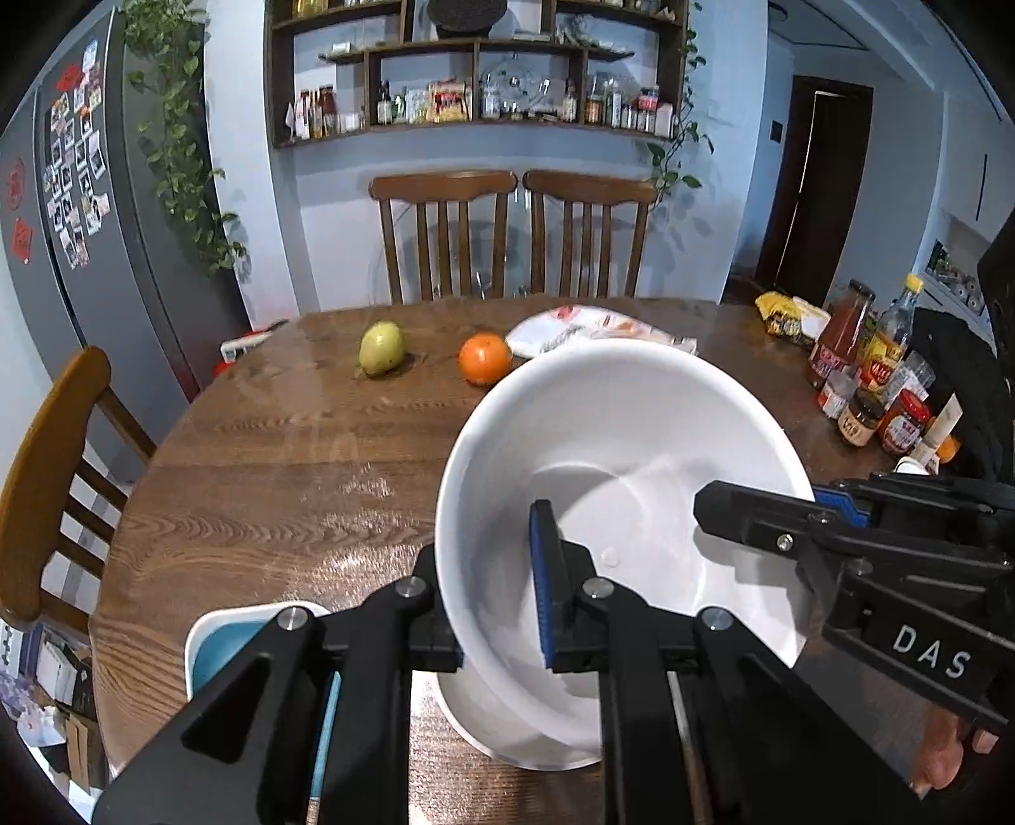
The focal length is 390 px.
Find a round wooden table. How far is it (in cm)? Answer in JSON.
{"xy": [285, 457], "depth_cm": 36.2}
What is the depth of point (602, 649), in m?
0.064
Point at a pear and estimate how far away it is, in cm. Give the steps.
Pixel: (380, 348)
Endpoints: (382, 320), (382, 376)
Apparent span = 376 - 320 = 56 px
Physical span ≈ 6.8 cm
Distance from the camera = focal length · physical span / apparent span = 390 · 6.8 / 56 = 47.4 cm
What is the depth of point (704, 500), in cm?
11.7
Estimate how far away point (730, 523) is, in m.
0.106
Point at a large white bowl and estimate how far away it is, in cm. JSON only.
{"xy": [634, 457], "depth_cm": 14.1}
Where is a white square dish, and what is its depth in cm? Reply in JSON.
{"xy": [222, 641], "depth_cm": 19.3}
